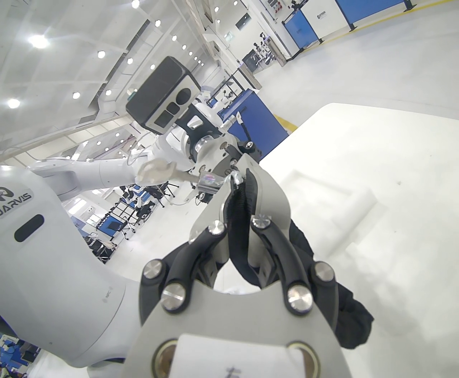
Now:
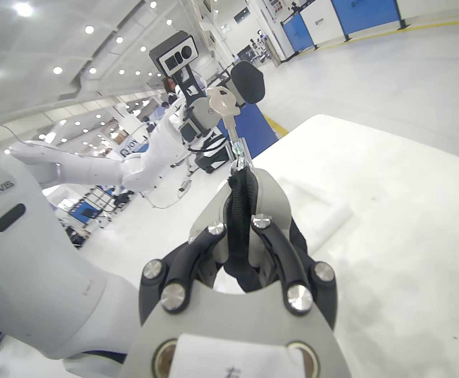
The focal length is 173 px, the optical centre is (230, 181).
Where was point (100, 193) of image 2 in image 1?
[124, 207]
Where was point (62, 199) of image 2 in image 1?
[90, 215]
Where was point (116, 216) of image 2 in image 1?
[140, 227]
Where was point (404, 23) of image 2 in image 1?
[410, 4]
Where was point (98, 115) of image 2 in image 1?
[117, 134]
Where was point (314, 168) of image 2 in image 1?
[329, 158]
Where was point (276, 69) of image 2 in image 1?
[282, 69]
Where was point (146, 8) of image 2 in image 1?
[151, 28]
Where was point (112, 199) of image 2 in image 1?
[135, 212]
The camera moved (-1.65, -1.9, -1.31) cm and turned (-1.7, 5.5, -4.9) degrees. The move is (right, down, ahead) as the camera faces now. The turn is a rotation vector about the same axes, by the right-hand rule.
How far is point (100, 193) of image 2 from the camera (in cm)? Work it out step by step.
In image 1: (124, 207)
Lens distortion: too large to triangulate
Depth ≈ 500.7 cm
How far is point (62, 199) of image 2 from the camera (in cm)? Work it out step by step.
In image 1: (90, 215)
Lens distortion: too large to triangulate
Depth ≈ 475.9 cm
